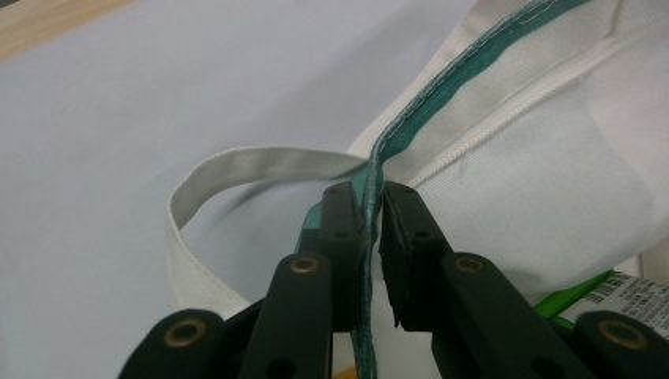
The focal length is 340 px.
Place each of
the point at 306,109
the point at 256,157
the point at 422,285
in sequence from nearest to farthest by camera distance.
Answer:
the point at 422,285, the point at 256,157, the point at 306,109

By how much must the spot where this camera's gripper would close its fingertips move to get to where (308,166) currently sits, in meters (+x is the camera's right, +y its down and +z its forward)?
(-0.024, -0.021, 0.081)

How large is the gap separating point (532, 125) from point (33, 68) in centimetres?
29.6

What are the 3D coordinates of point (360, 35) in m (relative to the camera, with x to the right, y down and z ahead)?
(0.018, -0.106, 0.235)

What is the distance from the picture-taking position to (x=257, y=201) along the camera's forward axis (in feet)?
0.661

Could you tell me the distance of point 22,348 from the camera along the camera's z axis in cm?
17.7

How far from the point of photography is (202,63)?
22.4 cm

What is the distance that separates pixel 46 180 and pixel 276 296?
21.5 centimetres

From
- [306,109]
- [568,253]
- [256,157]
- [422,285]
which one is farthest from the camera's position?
[306,109]

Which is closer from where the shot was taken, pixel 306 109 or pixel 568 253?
pixel 568 253

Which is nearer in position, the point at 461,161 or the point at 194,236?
the point at 461,161

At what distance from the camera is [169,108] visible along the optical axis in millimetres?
215

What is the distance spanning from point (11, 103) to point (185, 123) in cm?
11.6

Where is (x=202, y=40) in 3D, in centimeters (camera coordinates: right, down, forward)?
(-8.9, -10.1, 23.0)

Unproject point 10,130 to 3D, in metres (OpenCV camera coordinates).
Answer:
(-0.203, -0.037, 0.213)

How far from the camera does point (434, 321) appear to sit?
0.076 metres

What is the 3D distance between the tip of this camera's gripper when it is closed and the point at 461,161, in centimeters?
4.5

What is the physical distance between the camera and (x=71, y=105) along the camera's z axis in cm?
21.6

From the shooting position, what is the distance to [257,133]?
211 mm

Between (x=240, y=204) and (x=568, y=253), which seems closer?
(x=568, y=253)

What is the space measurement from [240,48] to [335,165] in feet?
0.353

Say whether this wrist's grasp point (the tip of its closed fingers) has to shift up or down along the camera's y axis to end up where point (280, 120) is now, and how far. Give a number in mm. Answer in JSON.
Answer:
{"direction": "up", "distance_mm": 51}

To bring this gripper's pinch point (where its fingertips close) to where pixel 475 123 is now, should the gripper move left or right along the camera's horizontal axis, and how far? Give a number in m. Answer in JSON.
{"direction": "right", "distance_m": 0.046}

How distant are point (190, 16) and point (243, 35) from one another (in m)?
0.041

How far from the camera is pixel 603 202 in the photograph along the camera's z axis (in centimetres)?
12.9

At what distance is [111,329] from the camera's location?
0.588 ft

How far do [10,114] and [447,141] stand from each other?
0.870ft
